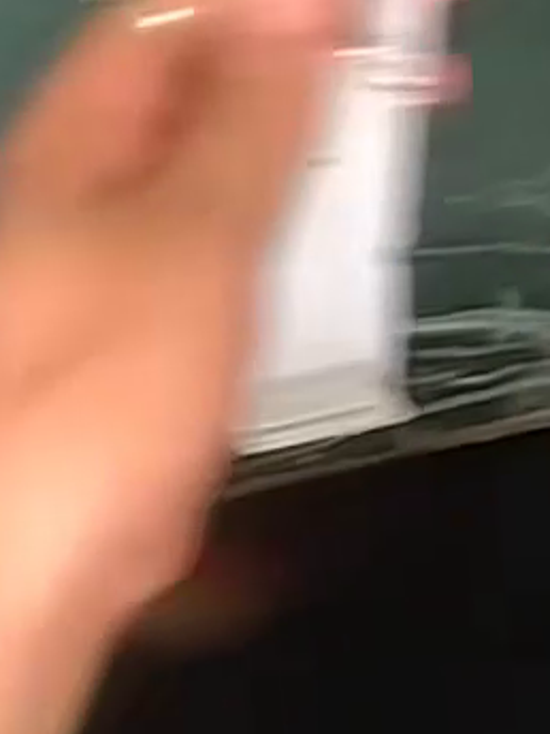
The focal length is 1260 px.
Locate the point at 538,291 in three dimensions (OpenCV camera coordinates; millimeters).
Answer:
(77, -22, 371)

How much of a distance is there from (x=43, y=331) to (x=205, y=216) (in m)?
0.037

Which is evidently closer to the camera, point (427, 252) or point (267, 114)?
point (267, 114)

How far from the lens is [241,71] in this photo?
23.1 cm

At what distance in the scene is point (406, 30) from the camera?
0.252 metres

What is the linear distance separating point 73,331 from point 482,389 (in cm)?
18.3

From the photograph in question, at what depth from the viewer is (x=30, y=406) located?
0.712 ft

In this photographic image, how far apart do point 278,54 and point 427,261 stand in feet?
0.470

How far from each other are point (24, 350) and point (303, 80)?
0.072m

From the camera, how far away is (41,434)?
0.219 meters

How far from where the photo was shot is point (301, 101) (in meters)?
0.236

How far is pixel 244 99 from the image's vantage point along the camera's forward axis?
232 mm

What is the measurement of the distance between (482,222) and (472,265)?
13 millimetres

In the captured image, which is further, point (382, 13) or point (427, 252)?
point (427, 252)

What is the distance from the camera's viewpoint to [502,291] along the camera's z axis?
369 millimetres

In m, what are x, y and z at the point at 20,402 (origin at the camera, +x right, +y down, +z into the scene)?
(-0.044, 0.006, 0.217)

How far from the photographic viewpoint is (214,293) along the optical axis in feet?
0.767

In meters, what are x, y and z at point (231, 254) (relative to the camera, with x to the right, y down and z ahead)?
(-0.008, -0.021, 0.235)

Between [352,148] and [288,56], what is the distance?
0.040 m

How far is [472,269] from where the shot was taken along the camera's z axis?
36.7 centimetres
